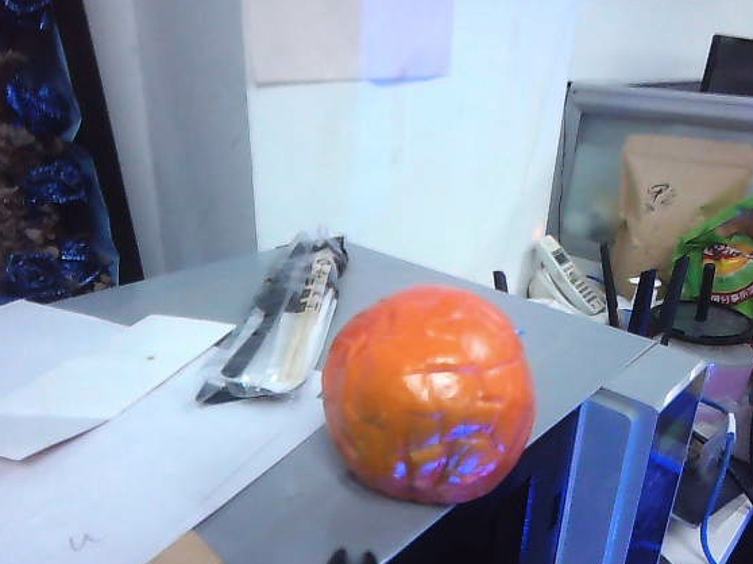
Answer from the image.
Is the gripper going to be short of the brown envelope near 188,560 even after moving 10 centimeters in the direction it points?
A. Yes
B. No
B. No
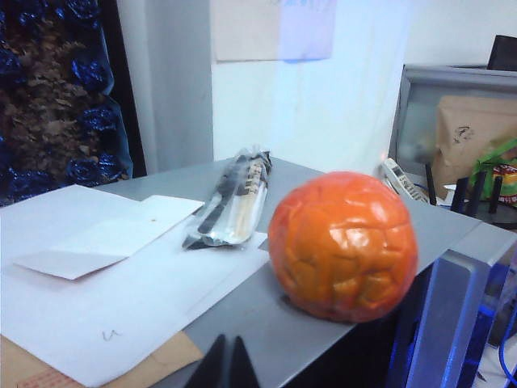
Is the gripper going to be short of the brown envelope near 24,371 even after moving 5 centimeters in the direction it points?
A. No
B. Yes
A. No
